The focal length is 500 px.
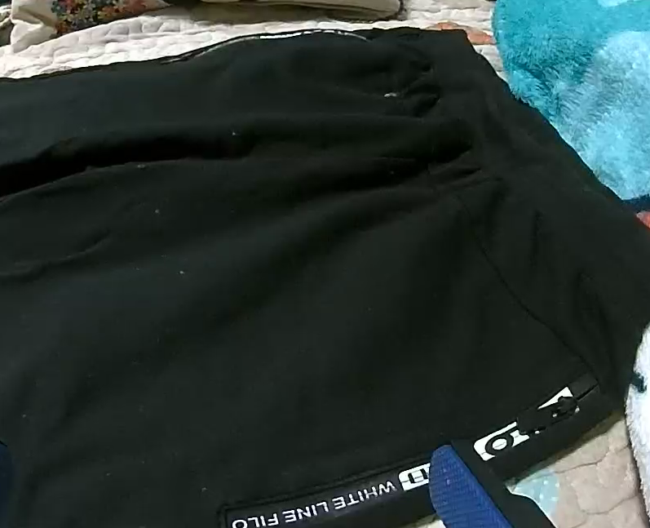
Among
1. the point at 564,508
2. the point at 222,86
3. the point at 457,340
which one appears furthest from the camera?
the point at 222,86

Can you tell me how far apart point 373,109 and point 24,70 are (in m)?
0.300

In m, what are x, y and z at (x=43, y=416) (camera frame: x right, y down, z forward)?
(-0.099, 0.055, 0.153)

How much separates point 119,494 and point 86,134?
0.185m

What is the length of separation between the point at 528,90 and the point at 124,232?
246 mm

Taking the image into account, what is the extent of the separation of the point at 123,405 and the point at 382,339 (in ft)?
0.328

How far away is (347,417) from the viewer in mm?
169

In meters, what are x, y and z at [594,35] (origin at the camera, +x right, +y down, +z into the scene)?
(0.154, -0.124, 0.226)

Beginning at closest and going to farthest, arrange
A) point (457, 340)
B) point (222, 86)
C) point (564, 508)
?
point (564, 508)
point (457, 340)
point (222, 86)

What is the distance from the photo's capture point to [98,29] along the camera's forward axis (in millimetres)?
389

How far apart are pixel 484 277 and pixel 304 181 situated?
96 millimetres

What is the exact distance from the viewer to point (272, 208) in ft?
0.763

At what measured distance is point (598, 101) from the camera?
22.7 centimetres

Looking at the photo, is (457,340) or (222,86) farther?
(222,86)

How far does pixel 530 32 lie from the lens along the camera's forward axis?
0.876ft

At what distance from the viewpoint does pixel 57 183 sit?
0.727ft

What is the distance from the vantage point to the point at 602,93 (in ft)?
0.733

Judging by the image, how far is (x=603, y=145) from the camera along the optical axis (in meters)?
0.224

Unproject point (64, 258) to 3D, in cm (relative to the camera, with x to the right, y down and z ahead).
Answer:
(-11.8, -0.4, 20.6)

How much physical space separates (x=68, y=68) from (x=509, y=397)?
38.8 centimetres

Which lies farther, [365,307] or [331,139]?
[331,139]

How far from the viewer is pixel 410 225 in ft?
0.755

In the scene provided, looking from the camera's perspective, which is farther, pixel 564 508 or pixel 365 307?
pixel 365 307
